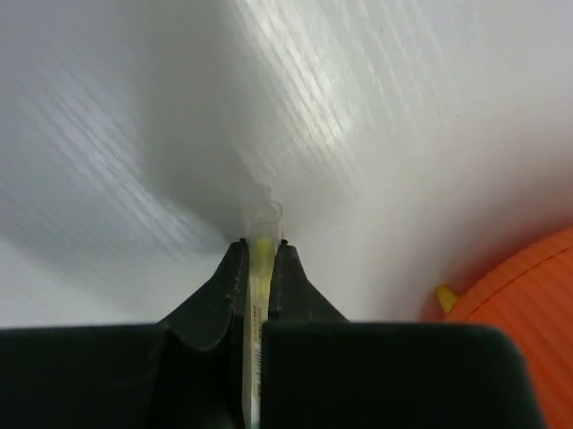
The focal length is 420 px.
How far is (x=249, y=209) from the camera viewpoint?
143 millimetres

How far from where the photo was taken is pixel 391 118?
136mm

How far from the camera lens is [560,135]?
15.9 centimetres

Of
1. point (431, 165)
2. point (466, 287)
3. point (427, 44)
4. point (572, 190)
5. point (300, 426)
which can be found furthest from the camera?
point (466, 287)

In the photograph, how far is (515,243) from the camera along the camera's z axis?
19.2 centimetres

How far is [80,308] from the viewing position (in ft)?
0.49

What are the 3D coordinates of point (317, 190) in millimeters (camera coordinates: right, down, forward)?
(11, -8, 146)

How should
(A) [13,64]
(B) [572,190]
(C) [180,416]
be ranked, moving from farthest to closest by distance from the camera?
(B) [572,190]
(A) [13,64]
(C) [180,416]

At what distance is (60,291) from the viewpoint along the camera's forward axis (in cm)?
14.4

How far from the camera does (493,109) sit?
0.472 feet

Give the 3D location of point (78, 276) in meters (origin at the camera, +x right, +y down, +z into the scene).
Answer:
(-0.071, 0.021, 0.142)

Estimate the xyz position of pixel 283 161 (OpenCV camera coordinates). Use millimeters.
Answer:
(-1, -17, 135)

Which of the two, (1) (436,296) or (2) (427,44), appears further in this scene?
(1) (436,296)

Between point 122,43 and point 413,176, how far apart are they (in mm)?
105

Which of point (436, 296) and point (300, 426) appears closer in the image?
point (300, 426)

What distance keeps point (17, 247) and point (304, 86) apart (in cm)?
10.2

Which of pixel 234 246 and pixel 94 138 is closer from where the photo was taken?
pixel 94 138

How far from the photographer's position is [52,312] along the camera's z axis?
0.15 metres

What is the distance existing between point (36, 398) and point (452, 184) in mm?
155

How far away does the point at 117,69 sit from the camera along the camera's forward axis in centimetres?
10.6

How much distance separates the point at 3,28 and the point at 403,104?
0.11 meters
